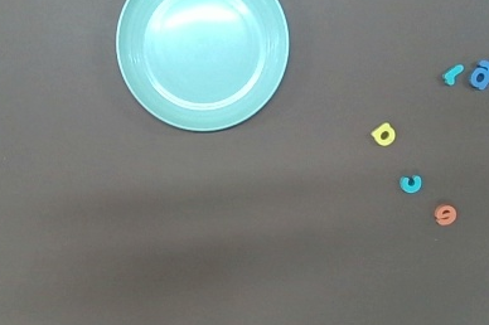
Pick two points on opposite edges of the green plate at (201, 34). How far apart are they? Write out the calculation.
Actual span ≈ 19.5 cm
Edges: (117, 42), (287, 42)
Span in the image = 287 - 117 = 170 px
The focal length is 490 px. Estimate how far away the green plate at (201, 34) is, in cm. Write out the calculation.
Distance from the camera = focal length × actual span / span in the image = 490 × 19.5 / 170 = 56.2 cm
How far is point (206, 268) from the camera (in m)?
0.632
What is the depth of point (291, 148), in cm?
60.8
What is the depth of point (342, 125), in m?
0.605
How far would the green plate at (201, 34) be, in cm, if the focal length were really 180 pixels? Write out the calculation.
Distance from the camera = focal length × actual span / span in the image = 180 × 19.5 / 170 = 20.6 cm
